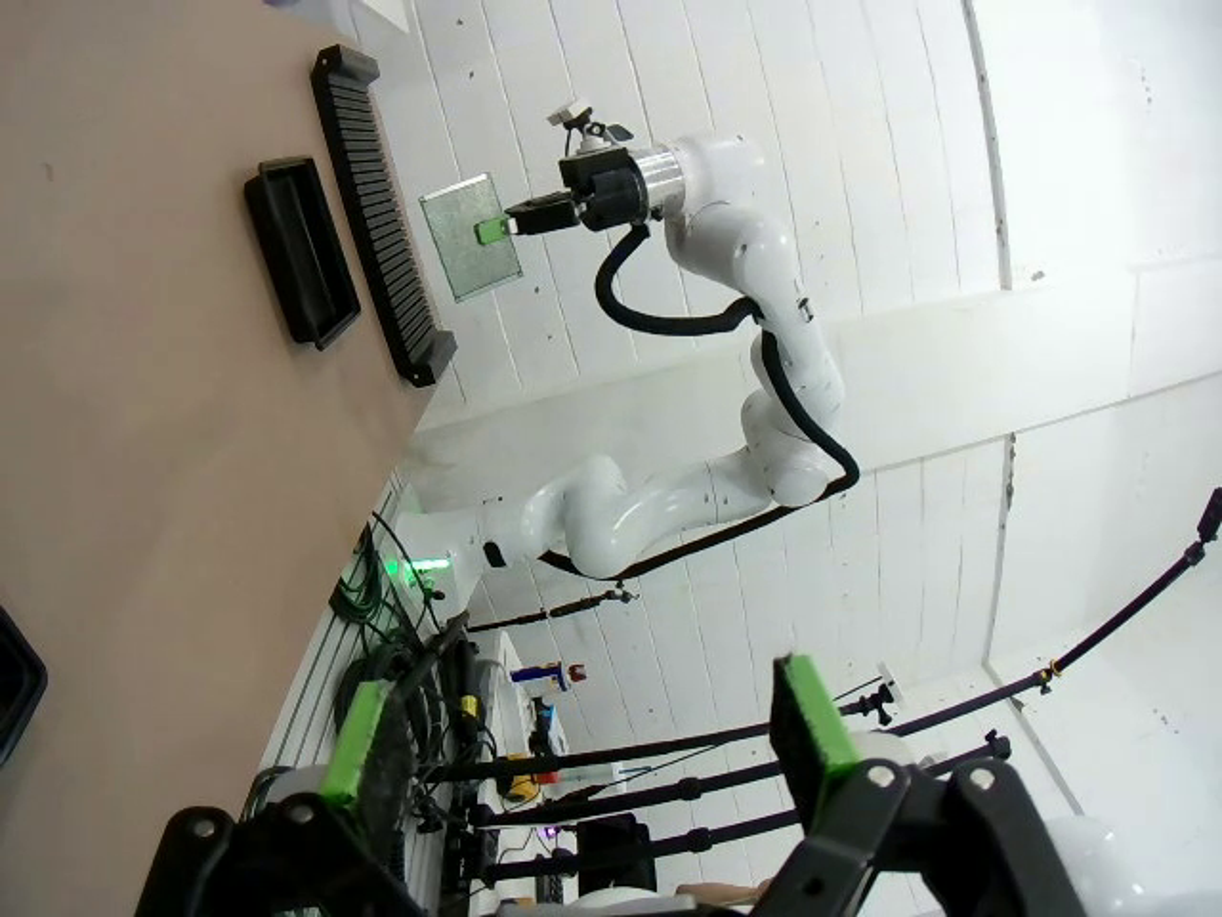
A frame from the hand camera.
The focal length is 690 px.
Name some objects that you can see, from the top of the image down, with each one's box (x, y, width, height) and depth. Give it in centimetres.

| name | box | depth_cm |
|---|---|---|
| black slotted rack | [311, 46, 145, 342] | 93.6 |
| black plastic tray | [244, 157, 117, 193] | 64.0 |

